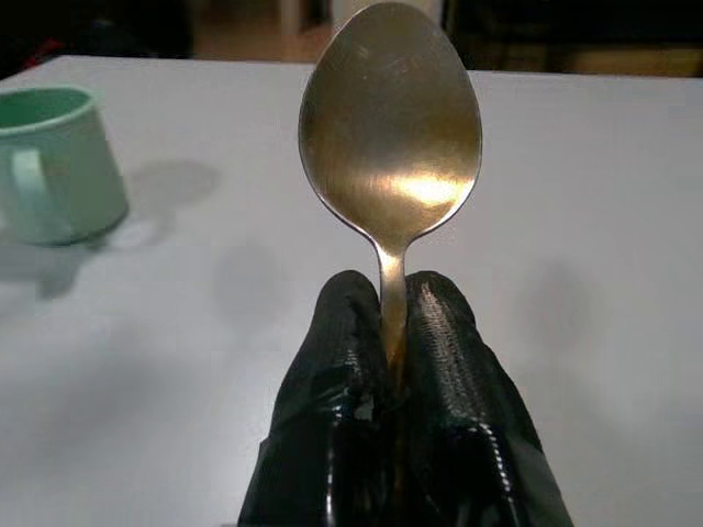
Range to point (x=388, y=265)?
0.108 meters.
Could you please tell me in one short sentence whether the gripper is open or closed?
The gripper is closed on the object it is holding.
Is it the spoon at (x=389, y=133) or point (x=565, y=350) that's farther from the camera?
Point (x=565, y=350).
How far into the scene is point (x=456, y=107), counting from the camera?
0.115 meters.
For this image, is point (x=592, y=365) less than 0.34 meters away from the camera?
Yes.
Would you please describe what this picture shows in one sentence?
A gripper with two black fingers holds a metal spoon upright above a white table, with a light green mug off to the left.
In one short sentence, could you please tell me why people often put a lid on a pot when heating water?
A lid keeps the heat in, so the water boils sooner.
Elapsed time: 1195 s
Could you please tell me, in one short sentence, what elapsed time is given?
The elapsed time given is 1195 s.
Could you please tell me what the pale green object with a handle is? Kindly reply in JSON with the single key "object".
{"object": "mug"}
